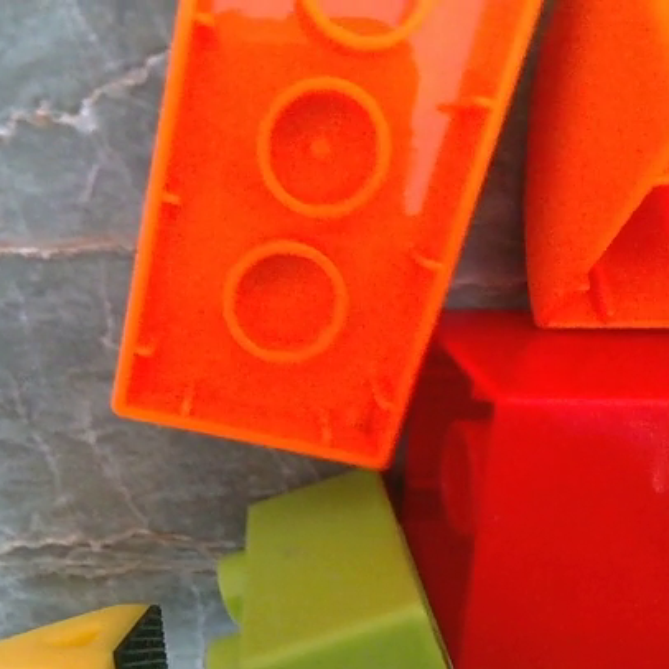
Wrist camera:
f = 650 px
[request] If someone meant to list the lime green brick located at x=341, y=633 and the red brick located at x=630, y=513 from right to left but mistakenly went left to right, which would they name first, the red brick located at x=630, y=513 or the lime green brick located at x=341, y=633?
[reply] The lime green brick.
[request] If this photo were turned upside down, would the red brick located at x=630, y=513 show up to the right or left of the lime green brick located at x=341, y=633?
[reply] Left.
[request] Reading the image line by line, starting at the top like a page of text, which of the red brick located at x=630, y=513 or the lime green brick located at x=341, y=633 comes later?
[reply] The lime green brick.
